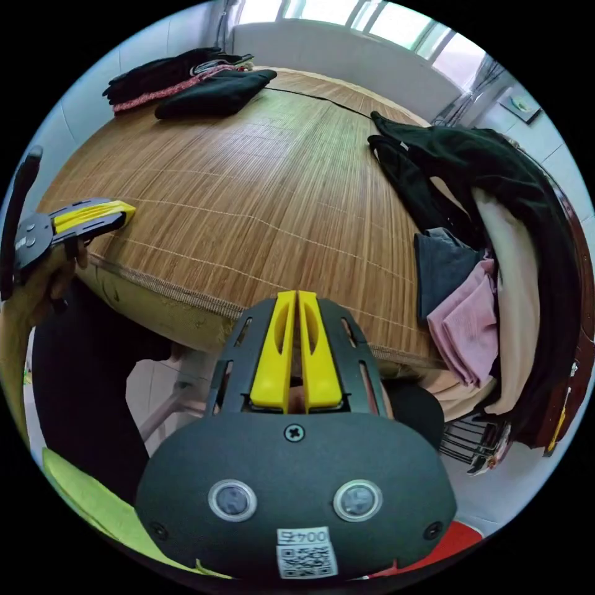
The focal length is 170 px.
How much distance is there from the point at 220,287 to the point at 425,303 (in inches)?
11.55

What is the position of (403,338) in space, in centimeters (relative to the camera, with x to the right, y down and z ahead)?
(15.2, 5.3, 22.2)

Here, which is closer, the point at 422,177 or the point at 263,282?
the point at 263,282

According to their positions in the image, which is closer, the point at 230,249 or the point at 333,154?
the point at 230,249

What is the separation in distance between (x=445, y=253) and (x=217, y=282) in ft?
1.240

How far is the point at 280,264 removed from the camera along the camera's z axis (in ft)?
0.687

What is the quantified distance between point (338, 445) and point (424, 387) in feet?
1.125

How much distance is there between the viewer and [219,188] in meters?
0.215

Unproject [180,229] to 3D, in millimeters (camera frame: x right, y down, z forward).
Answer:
(-161, -99, 191)

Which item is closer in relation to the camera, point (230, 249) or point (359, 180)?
point (230, 249)

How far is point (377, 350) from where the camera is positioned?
207 mm

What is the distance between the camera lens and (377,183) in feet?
0.959

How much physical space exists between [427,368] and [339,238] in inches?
9.77

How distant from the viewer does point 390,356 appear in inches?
8.23

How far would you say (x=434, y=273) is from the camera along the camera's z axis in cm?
24.0

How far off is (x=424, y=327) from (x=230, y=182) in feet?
1.252

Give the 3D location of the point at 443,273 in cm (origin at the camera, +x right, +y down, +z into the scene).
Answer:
(25.2, -4.9, 23.7)

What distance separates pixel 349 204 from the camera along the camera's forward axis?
0.258m

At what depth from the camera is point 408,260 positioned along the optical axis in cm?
25.8

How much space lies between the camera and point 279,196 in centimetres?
23.2

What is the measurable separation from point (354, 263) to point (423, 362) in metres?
0.188
